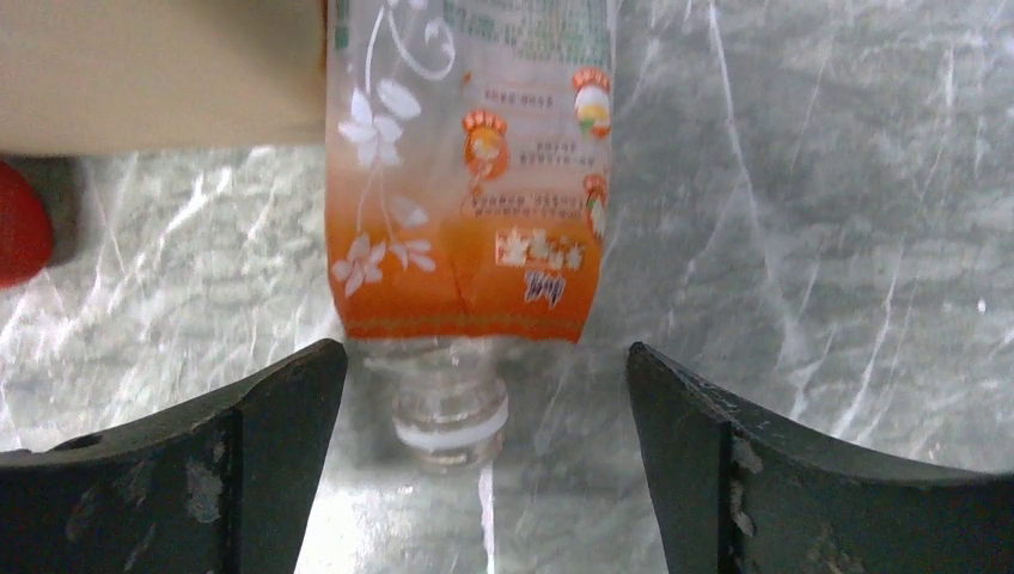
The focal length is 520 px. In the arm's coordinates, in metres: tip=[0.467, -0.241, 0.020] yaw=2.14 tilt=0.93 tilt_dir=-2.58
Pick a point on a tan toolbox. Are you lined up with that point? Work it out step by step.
Tan toolbox: at (156, 72)
Where the gripper would land if lowered straight down: (484, 350)
Offset right in the picture ≈ -0.055 m
Offset up in the picture ≈ 0.053 m
Picture right, in the arm's axes = (cos(yaw), sin(yaw)) = (cos(2.14), sin(2.14)) = (-0.539, 0.842)
Picture up, in the arm's axes = (-sin(yaw), cos(yaw)) = (-0.842, -0.539)
Move = offset right · picture right + offset up · picture up = -0.055 · (-0.539, 0.842) + 0.053 · (-0.842, -0.539) = (-0.015, -0.075) m
Goal = tip + move = (0.467, -0.241) + (-0.015, -0.075) = (0.452, -0.316) m
Distance to move = √((-0.015)² + (-0.075)²) = 0.076 m
Lined up (within 0.02 m)? 0.076 ≥ 0.02, so no
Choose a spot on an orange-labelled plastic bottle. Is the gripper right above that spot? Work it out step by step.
Orange-labelled plastic bottle: at (466, 179)
Where the gripper would land if lowered straight down: (484, 350)
Offset right in the picture ≈ -0.002 m
Offset up in the picture ≈ 0.039 m
Picture right, in the arm's axes = (cos(yaw), sin(yaw)) = (cos(2.14), sin(2.14)) = (-0.539, 0.842)
Picture up, in the arm's axes = (-sin(yaw), cos(yaw)) = (-0.842, -0.539)
Move = offset right · picture right + offset up · picture up = -0.002 · (-0.539, 0.842) + 0.039 · (-0.842, -0.539) = (-0.032, -0.023) m
Goal = tip + move = (0.467, -0.241) + (-0.032, -0.023) = (0.435, -0.264) m
Distance to move = √((-0.032)² + (-0.023)²) = 0.039 m
Lined up (within 0.02 m)? 0.039 ≥ 0.02, so no
